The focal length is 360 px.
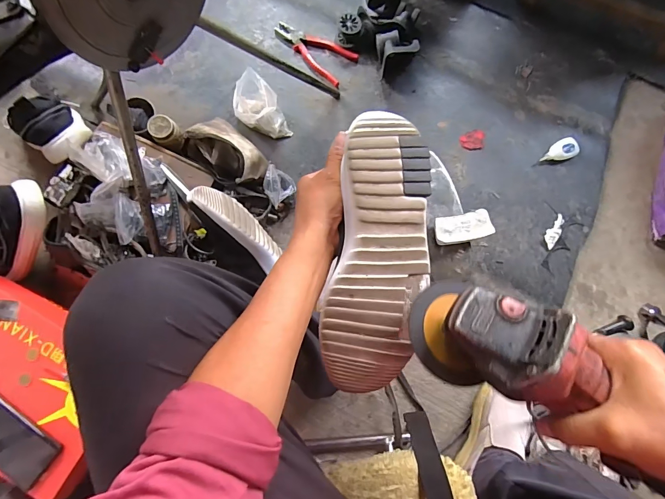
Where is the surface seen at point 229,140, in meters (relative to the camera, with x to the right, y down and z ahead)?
(-0.180, -0.190, 0.628)

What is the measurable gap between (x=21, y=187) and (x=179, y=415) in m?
0.541

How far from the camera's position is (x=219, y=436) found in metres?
0.246

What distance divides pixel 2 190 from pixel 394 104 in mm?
720

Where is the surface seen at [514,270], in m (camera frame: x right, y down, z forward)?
(0.374, 0.043, 0.736)

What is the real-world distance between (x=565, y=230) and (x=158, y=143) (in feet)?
2.707

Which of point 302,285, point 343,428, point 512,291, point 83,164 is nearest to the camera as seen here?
point 302,285

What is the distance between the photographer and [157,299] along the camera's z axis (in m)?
0.287

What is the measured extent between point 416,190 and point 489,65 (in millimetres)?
614

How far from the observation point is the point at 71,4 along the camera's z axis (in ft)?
0.952

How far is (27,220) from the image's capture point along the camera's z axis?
58.2 centimetres

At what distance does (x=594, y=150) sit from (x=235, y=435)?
884 mm

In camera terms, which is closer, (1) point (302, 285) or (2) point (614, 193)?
(1) point (302, 285)

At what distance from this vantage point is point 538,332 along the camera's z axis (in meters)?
0.274

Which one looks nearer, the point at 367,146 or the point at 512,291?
the point at 367,146

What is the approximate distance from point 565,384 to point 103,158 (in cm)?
70.2

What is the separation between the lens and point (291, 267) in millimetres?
335

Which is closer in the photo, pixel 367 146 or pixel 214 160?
pixel 367 146

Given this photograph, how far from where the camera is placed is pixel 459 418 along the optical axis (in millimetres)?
691

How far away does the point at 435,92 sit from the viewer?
778 mm

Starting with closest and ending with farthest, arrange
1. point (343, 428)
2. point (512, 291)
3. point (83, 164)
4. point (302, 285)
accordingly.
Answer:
point (302, 285) < point (83, 164) < point (343, 428) < point (512, 291)

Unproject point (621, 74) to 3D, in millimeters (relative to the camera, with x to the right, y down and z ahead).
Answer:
(630, -382, 782)

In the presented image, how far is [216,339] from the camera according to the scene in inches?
12.46
